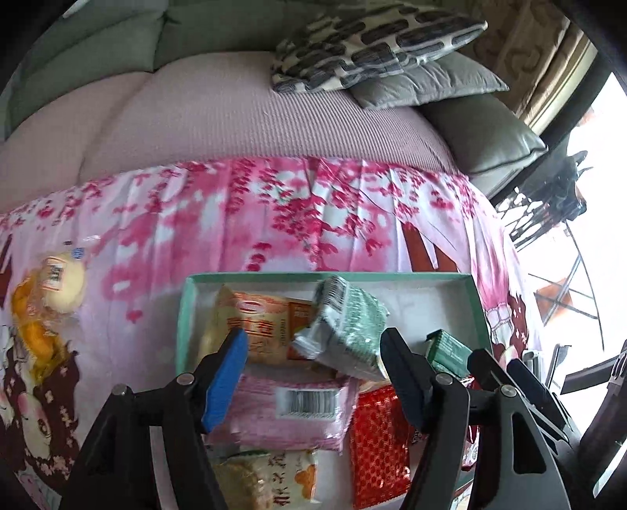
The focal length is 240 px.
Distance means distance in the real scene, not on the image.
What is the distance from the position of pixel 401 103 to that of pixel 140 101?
0.516 m

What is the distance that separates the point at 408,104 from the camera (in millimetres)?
387

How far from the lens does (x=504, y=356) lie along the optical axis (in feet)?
0.744

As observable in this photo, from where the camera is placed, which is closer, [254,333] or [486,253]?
[254,333]

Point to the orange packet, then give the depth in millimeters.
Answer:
(267, 326), 155 millimeters

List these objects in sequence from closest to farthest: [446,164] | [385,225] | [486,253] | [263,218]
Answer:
[263,218] → [385,225] → [486,253] → [446,164]

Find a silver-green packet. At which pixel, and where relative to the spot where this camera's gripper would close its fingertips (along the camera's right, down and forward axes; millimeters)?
(345, 326), offset (20, -1, 12)

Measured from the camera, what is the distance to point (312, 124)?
1.040ft

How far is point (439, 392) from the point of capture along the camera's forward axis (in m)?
0.068

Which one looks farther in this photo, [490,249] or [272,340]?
[490,249]

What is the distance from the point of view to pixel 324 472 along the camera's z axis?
0.144 metres

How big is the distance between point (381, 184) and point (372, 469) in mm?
321

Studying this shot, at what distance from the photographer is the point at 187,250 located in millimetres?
199

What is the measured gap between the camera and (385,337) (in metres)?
0.110

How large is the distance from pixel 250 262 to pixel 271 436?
143 mm

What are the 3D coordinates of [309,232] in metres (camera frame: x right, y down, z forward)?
(-0.003, -0.037, 0.236)

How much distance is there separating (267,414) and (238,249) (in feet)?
0.471

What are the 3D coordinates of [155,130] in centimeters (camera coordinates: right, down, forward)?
(-23.2, -20.6, 25.5)

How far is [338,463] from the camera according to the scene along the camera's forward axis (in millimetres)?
149
